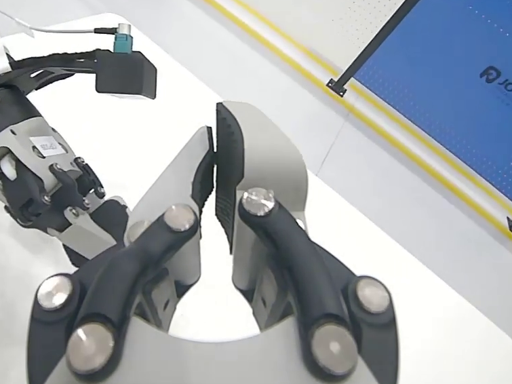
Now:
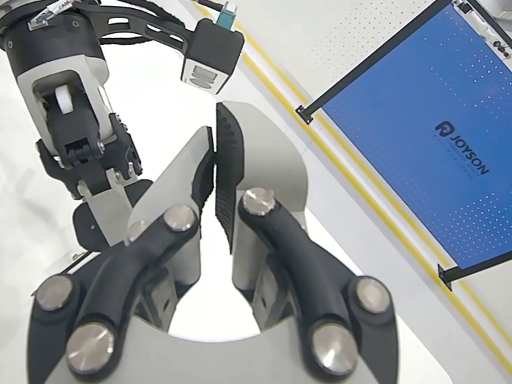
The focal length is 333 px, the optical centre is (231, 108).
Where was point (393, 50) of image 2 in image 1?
[418, 3]
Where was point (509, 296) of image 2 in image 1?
out of view
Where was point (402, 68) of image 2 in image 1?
[431, 20]
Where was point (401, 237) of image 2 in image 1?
[463, 193]
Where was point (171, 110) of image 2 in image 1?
[185, 124]
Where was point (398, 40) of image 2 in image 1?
out of view
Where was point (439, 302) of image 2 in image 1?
out of view
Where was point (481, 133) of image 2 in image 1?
out of view
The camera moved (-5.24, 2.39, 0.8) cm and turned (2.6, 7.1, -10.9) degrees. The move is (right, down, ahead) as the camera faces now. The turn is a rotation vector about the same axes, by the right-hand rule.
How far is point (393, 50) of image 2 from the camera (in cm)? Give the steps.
In image 1: (418, 3)
Lens distortion: too large to triangulate
Estimated depth ≈ 164.9 cm
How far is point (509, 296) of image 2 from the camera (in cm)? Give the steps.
In image 1: out of view, so can't triangulate
Estimated depth ≈ 201.5 cm
